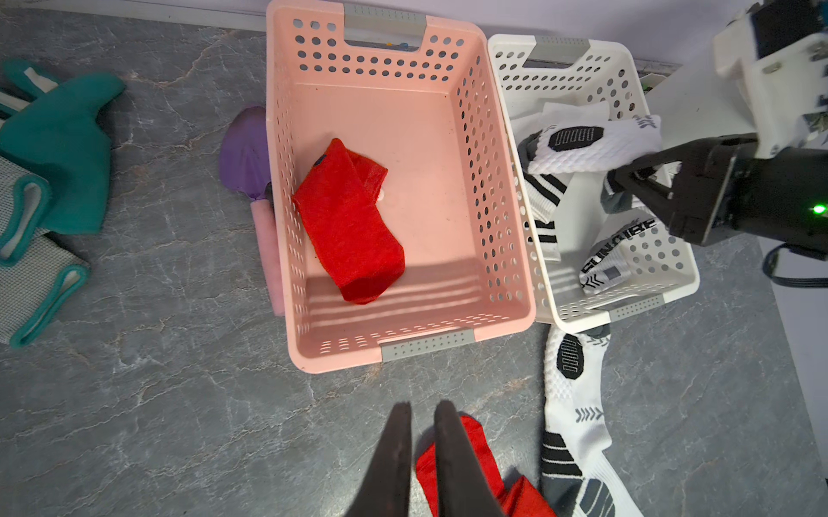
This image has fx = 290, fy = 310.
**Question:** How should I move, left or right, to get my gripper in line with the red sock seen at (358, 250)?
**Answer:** I'm going with left.

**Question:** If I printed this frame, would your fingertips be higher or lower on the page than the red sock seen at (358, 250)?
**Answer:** In the frame, the fingertips appear lower than the red sock seen at (358, 250).

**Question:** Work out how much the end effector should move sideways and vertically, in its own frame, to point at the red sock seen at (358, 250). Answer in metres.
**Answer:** To line the gripper up with the red sock seen at (358, 250) in its own frame, it should move 0.059 m left and 0.038 m down.

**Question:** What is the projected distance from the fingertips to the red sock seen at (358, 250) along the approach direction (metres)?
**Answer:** Something like 0.197 m.

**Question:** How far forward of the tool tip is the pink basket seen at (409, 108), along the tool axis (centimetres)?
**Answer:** Roughly 33.2 cm.

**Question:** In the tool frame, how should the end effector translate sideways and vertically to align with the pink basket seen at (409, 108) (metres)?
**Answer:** It's 0.009 m left and 0.077 m up in the gripper's frame.

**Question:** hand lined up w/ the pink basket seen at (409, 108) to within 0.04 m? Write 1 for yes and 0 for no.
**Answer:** 0

